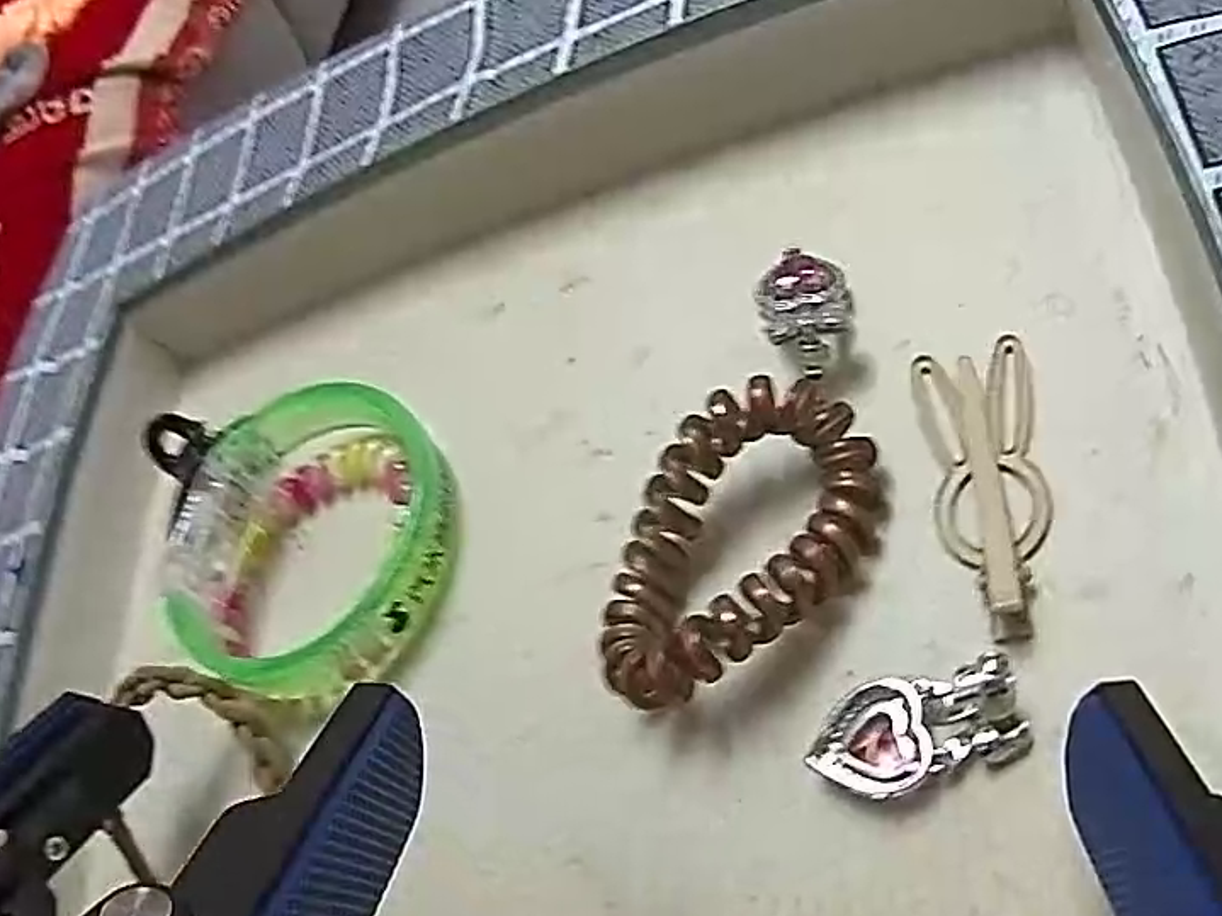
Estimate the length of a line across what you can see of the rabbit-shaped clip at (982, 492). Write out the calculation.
True span ≈ 1.9 cm
Endpoints: (937, 500), (1046, 481)
Span in pixels = sqrt((1046 - 937)^2 + (500 - 481)^2) = 111 px
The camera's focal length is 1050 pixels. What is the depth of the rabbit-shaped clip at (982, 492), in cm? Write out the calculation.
Distance from the camera = focal length * true span / span in pixels = 1050 * 1.9 / 111 = 18.0 cm
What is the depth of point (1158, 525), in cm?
15.7
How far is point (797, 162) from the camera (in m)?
0.23
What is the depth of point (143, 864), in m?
0.20
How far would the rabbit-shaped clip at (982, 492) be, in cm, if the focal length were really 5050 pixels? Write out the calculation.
Distance from the camera = focal length * true span / span in pixels = 5050 * 1.9 / 111 = 86.4 cm
